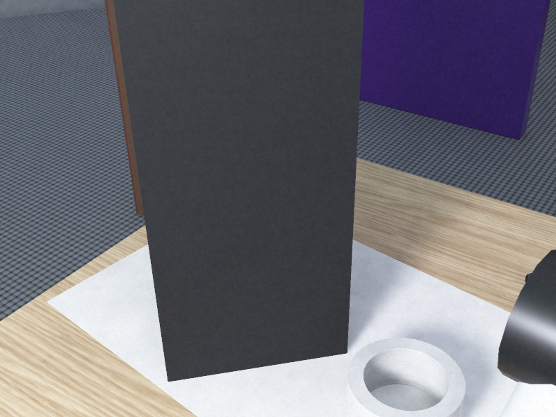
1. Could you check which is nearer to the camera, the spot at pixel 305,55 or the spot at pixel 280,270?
spot at pixel 305,55
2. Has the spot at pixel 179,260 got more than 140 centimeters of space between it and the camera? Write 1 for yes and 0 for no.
0
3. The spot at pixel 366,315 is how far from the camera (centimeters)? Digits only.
78
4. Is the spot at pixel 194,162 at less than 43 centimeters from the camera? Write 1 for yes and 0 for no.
0
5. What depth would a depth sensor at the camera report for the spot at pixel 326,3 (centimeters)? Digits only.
53
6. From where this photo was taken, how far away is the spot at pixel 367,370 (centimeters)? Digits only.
66
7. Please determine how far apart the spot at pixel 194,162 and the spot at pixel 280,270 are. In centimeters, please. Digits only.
14
